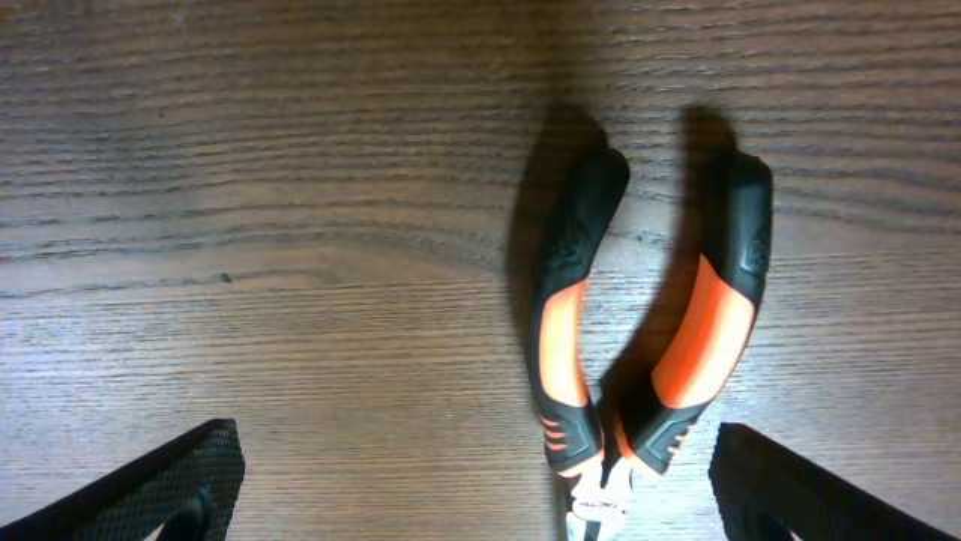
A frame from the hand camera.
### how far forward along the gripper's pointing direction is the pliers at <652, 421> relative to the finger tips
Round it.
About 3 centimetres.

